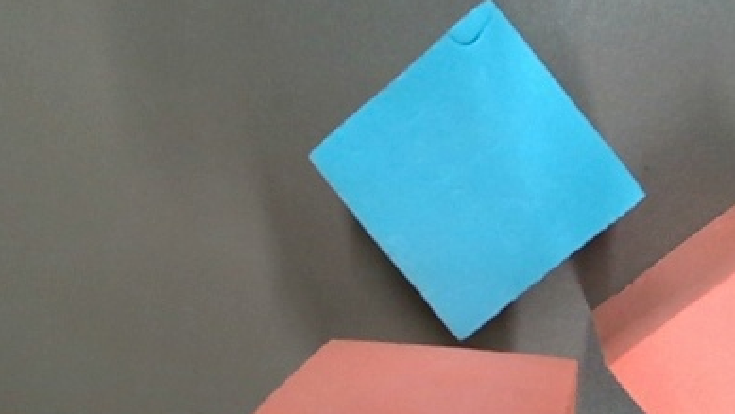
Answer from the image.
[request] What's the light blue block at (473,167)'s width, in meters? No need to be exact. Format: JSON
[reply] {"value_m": 0.06}
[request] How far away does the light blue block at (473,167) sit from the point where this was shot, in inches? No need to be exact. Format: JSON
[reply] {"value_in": 7}
